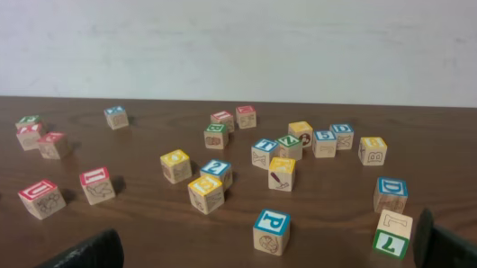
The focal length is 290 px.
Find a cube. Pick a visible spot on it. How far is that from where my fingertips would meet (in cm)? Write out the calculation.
Where the fingertips would meet: at (265, 255), depth ≈ 9.5 cm
Cube: at (272, 224), depth ≈ 28.6 cm
Ahead = object depth − fingertip depth = 28.6 − 9.5 = 19.1 cm
Right of the fingertips ≈ 0.6 cm
Down from the fingertips ≈ 4.0 cm
Total distance = √(ahead² + right² + down²) = √(19.1² + 0.6² + 4.0²) = 19.5 cm
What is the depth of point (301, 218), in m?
0.333
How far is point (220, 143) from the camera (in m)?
0.455
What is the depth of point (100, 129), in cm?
52.2
